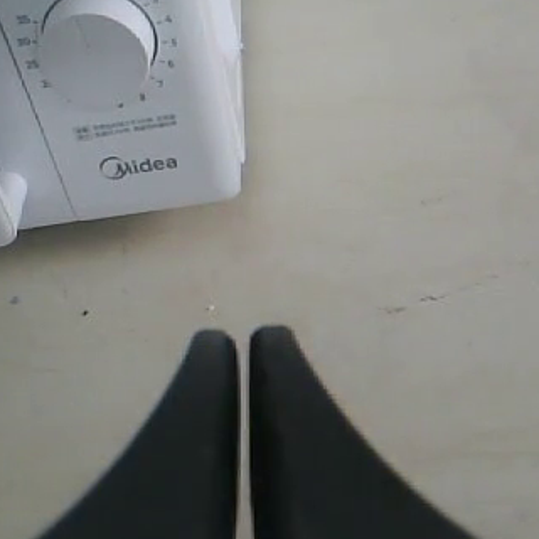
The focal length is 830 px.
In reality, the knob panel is 4.6 cm wide.
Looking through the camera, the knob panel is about 32.4 cm away.
